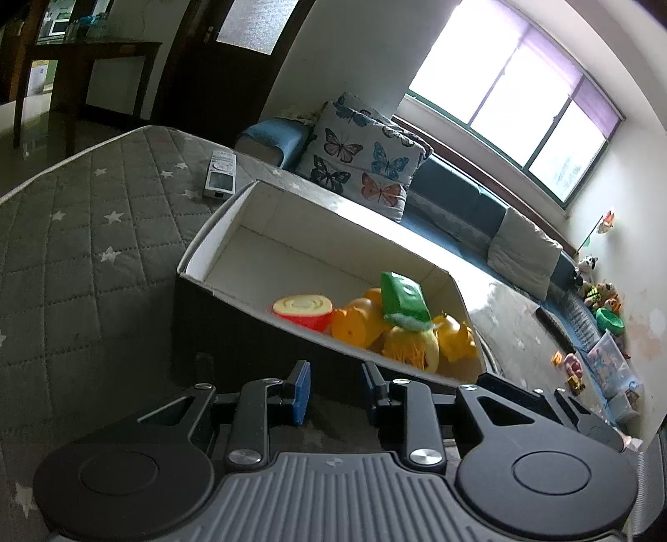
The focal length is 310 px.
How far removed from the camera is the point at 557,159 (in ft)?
7.228

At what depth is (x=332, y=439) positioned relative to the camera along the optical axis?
22.7 cm

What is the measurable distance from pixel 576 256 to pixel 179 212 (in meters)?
3.000

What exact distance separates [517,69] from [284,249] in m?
2.877

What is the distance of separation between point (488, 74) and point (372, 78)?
126.2cm

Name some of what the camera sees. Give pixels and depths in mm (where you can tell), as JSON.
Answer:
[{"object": "white remote", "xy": [220, 174], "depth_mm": 423}, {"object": "clear bin", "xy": [609, 367]}, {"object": "butterfly cushion", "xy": [363, 163], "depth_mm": 1498}, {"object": "shallow box", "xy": [334, 225], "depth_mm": 355}, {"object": "green packet", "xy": [404, 300], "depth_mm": 267}]

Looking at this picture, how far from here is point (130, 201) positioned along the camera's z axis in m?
0.315

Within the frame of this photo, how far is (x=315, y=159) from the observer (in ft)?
4.818

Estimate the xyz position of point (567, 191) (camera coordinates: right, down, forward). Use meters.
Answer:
(2.339, -1.025, 2.363)

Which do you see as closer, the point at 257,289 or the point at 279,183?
the point at 257,289

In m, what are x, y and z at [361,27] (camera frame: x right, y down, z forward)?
(0.151, -1.599, 1.348)

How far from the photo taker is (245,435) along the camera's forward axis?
69 millimetres

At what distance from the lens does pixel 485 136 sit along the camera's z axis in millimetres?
2251

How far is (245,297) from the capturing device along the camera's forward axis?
28.7 cm

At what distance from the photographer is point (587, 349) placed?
1620 millimetres

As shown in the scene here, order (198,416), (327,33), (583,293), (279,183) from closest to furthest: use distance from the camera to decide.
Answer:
(198,416) → (279,183) → (327,33) → (583,293)

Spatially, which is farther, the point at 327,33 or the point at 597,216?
the point at 597,216

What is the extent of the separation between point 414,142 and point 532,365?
4.585ft
